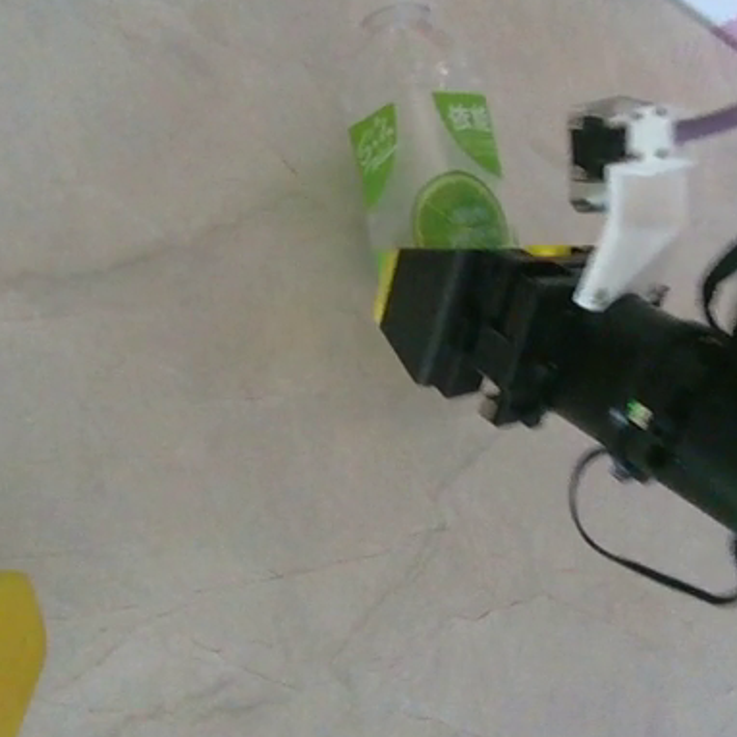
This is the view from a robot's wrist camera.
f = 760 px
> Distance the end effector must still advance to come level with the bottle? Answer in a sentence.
The bottle is 11 in ahead.
